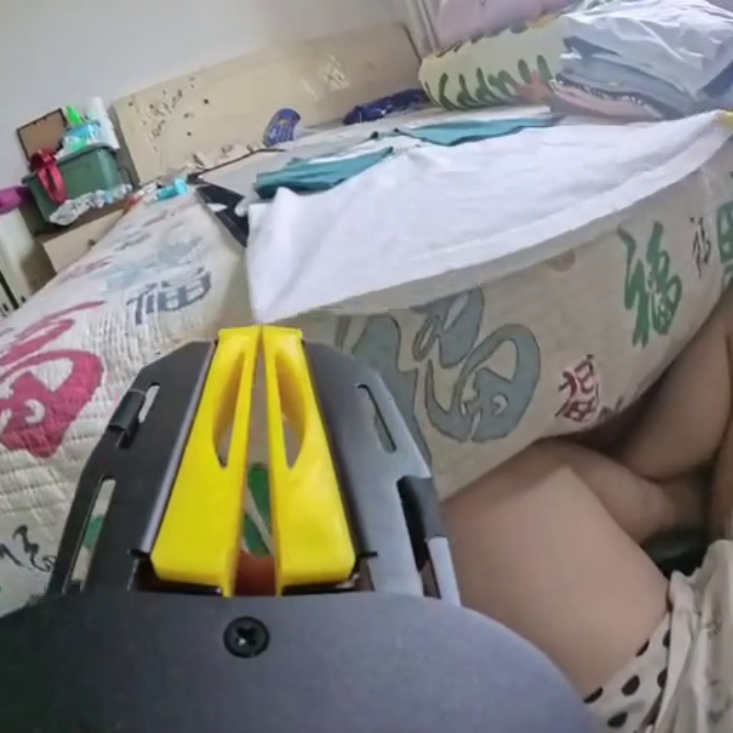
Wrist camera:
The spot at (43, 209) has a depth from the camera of 288.2 cm.
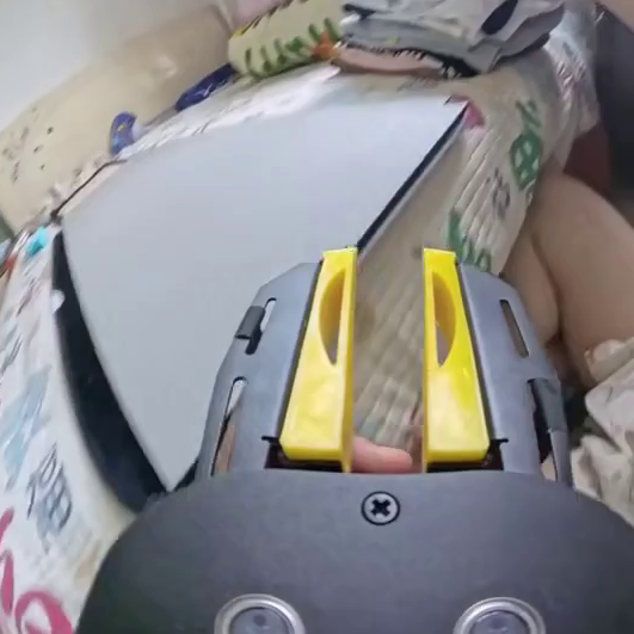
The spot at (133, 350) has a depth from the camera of 55.5 cm.
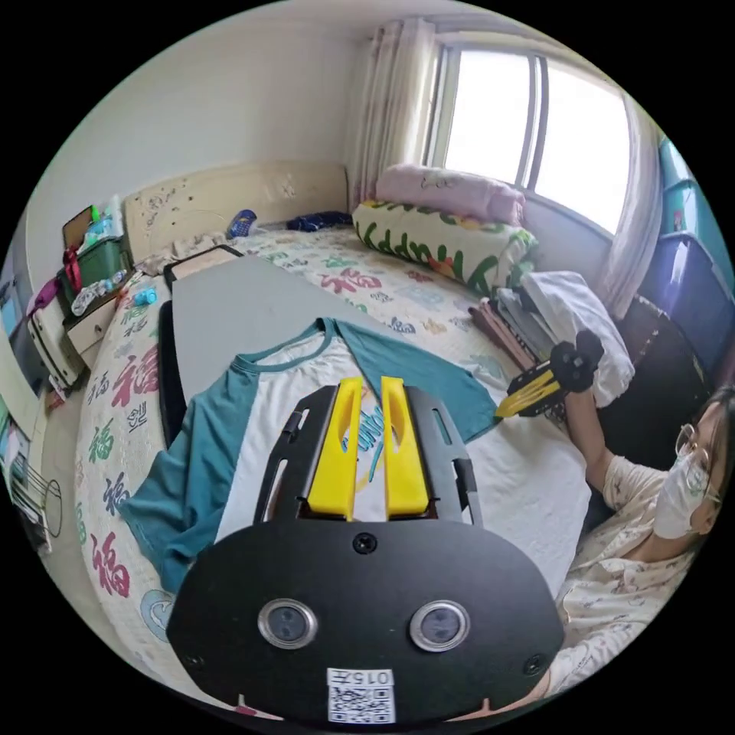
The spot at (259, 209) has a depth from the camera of 237.8 cm.
